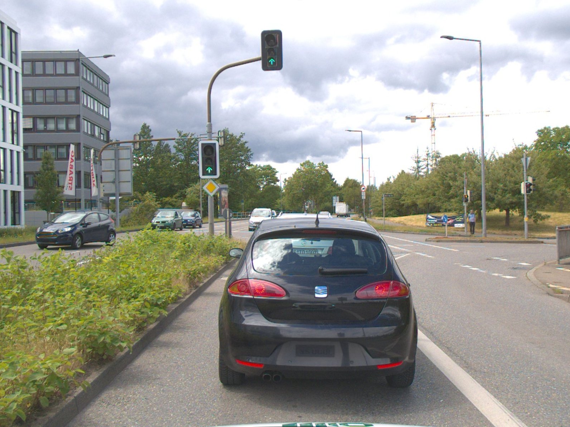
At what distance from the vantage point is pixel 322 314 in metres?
4.57

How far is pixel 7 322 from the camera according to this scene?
18.5ft

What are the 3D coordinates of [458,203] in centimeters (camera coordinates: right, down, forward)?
(1464, -84, 4829)

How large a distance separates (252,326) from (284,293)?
35cm

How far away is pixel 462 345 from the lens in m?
6.79

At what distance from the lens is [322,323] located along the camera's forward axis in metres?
4.59

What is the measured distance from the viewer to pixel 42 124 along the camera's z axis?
238 ft

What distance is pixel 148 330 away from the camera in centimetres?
661

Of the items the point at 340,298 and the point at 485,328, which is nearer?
the point at 340,298

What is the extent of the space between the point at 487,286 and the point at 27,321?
9.37 meters

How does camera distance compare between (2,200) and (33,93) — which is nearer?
(2,200)

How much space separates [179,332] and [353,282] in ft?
11.2

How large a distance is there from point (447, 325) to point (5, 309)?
5.55 meters

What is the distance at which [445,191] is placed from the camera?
55374 millimetres

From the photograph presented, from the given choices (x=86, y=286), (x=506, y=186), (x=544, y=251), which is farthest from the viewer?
(x=506, y=186)

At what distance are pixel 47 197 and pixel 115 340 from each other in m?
44.5

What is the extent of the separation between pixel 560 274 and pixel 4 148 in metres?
48.6

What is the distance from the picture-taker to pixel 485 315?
29.1 feet

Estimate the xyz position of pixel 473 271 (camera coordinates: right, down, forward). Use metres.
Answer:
(5.05, 1.48, 15.27)

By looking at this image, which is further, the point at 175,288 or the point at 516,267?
the point at 516,267

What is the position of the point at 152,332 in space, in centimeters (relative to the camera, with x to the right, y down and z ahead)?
(-153, 131, 668)

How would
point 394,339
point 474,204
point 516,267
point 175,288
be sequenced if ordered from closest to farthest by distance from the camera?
point 394,339 < point 175,288 < point 516,267 < point 474,204

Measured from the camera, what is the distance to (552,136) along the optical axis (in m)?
63.0
